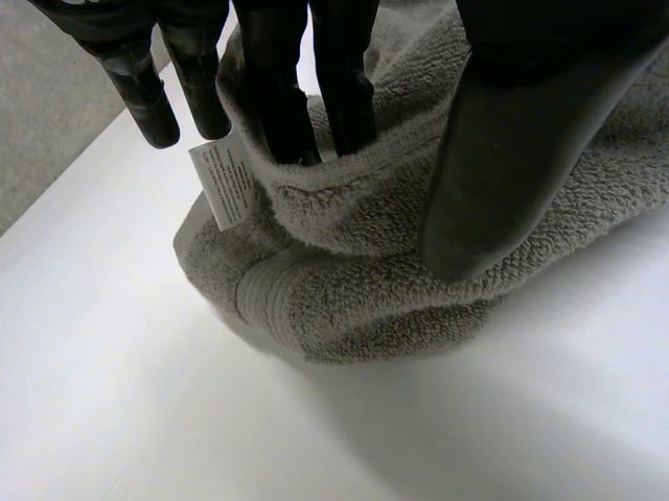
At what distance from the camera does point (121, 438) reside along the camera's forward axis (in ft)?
0.867

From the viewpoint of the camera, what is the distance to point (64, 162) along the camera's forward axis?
2.046ft

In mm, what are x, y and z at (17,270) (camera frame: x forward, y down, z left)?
(497, 21, 389)

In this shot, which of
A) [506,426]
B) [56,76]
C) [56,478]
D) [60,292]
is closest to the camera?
[506,426]

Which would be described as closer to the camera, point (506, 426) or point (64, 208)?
point (506, 426)

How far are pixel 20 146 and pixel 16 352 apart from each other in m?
0.349

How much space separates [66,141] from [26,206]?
4.47 inches

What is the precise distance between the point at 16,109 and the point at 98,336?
435 millimetres

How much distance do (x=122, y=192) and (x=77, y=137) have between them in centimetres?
23.8

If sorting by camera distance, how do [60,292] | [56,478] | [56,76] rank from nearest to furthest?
[56,478] → [60,292] → [56,76]

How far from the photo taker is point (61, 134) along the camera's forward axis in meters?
0.611

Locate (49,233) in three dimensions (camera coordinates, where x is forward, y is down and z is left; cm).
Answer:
(51.3, -2.6, 36.1)

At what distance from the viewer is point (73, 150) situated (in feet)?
2.059

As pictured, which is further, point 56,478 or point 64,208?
point 64,208

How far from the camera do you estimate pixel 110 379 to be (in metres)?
0.303

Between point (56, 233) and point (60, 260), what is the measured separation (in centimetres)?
6.7

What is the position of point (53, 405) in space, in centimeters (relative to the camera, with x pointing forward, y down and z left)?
(31.4, 11.7, 21.8)

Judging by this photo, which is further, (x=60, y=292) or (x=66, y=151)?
(x=66, y=151)

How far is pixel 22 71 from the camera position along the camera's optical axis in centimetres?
56.0

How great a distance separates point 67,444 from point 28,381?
0.341 ft

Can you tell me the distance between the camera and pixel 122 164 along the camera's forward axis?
0.523 metres

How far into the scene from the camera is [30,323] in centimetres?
40.7

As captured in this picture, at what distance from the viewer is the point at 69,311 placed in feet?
1.258
